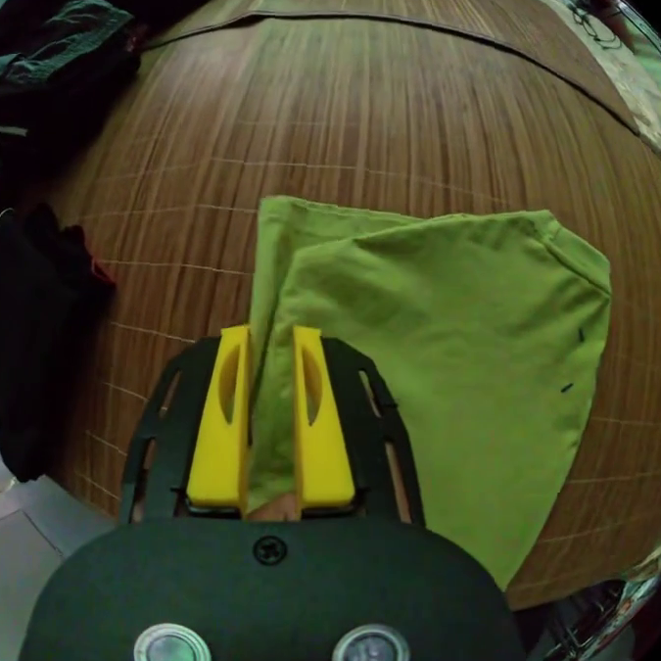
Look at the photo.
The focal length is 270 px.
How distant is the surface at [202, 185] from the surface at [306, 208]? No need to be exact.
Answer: Estimated: 6 in.
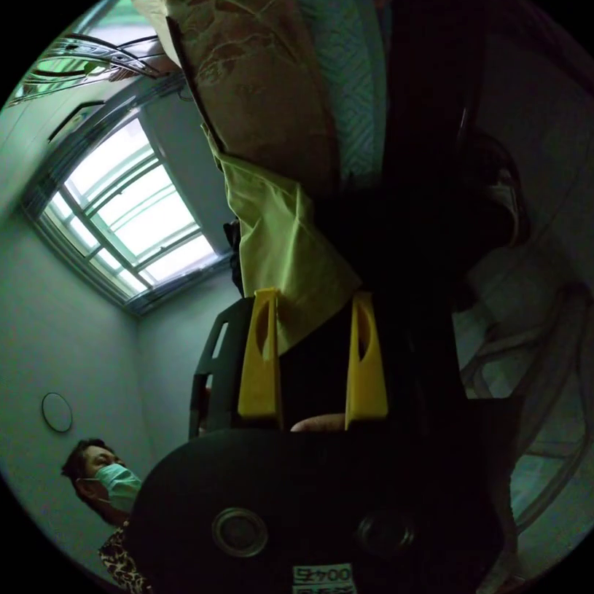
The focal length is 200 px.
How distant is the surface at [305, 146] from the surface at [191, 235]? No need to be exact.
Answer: Estimated: 137 in.
